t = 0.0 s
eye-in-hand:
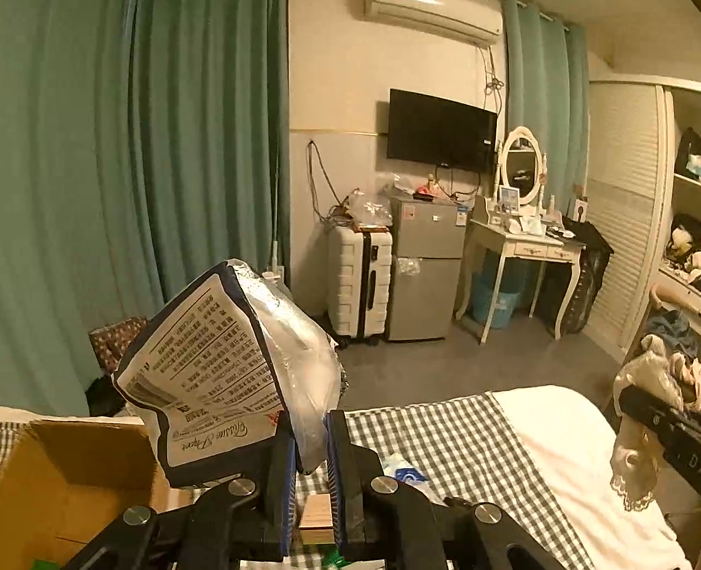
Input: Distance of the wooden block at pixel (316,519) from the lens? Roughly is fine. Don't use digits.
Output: thirty-three centimetres
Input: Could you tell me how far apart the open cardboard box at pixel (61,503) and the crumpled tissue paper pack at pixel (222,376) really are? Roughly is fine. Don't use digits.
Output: forty-seven centimetres
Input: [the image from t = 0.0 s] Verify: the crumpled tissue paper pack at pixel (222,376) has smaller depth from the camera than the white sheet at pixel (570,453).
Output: yes
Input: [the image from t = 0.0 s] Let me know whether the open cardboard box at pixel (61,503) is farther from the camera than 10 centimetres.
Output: yes
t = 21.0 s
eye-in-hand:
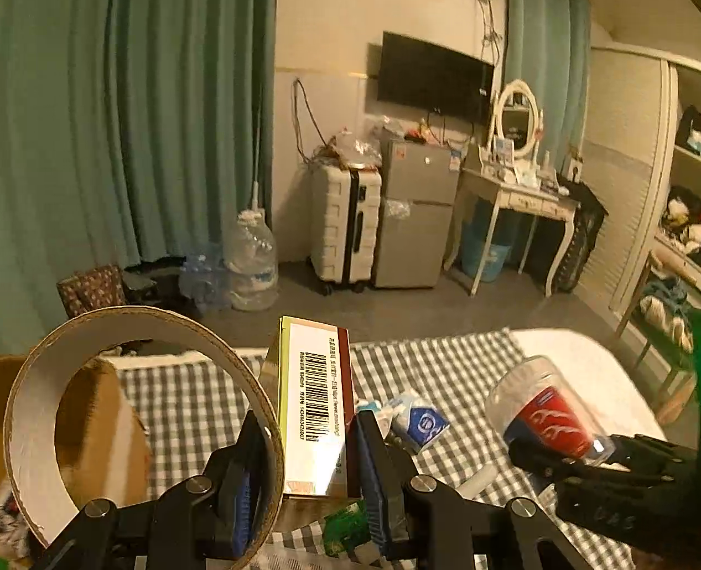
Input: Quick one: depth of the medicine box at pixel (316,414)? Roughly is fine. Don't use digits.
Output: eleven centimetres
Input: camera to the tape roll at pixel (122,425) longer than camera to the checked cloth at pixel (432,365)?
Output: no
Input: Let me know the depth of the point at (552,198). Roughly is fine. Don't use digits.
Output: one hundred sixty-eight centimetres
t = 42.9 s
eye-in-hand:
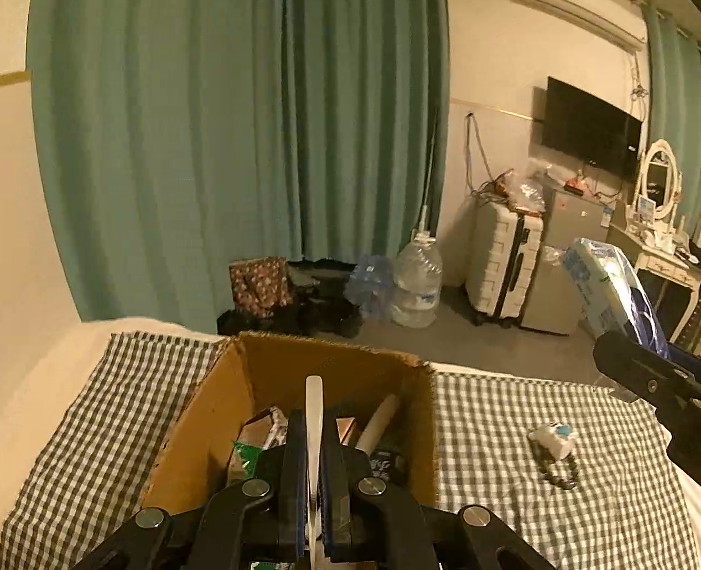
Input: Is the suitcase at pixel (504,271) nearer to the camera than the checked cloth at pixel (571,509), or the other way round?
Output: the checked cloth
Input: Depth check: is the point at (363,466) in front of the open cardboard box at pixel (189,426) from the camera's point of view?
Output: yes
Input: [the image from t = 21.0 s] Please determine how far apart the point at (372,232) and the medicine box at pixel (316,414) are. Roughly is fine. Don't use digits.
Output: one hundred fifty-five centimetres
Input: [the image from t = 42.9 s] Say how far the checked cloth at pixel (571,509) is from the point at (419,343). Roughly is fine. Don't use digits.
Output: one hundred twenty-five centimetres
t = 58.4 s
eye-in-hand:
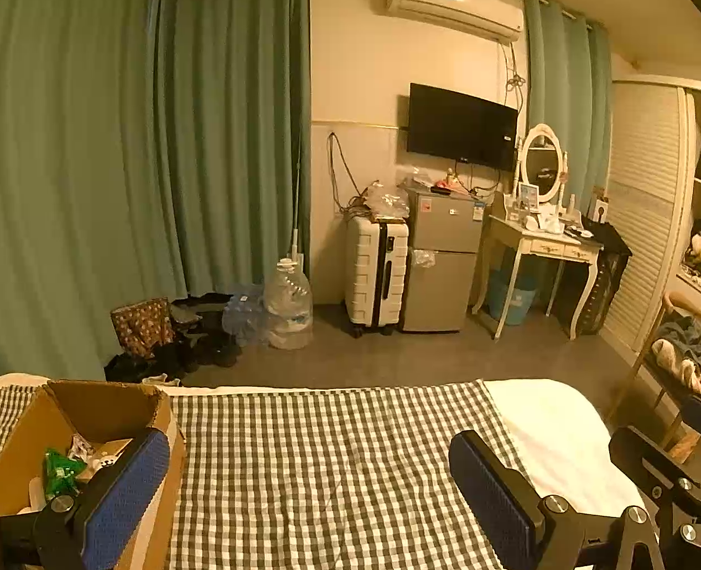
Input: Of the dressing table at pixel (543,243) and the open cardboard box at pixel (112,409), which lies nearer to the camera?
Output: the open cardboard box
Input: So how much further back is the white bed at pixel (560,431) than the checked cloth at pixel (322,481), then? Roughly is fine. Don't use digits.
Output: nine centimetres
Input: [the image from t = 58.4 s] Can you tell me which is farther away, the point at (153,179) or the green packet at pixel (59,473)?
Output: the point at (153,179)
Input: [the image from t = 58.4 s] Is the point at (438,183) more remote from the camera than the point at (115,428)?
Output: yes
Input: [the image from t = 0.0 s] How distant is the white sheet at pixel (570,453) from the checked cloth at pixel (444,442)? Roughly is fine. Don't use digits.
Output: twenty-five centimetres
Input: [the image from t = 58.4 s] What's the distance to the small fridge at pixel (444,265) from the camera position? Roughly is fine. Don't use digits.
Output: one hundred seventy-five centimetres
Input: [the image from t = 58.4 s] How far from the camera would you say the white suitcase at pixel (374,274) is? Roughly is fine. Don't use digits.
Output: one hundred seventy-two centimetres
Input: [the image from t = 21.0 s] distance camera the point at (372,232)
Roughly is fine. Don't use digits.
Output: one hundred sixty-three centimetres
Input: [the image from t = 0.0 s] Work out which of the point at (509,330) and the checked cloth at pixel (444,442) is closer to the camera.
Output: the checked cloth at pixel (444,442)
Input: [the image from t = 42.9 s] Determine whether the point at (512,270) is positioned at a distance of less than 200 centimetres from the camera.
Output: yes
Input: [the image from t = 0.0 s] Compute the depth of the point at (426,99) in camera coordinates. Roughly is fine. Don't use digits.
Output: one hundred sixty-nine centimetres
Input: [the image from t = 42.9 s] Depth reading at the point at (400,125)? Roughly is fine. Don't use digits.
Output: one hundred seventy-five centimetres
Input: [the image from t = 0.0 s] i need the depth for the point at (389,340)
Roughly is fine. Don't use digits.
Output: one hundred eighty-six centimetres
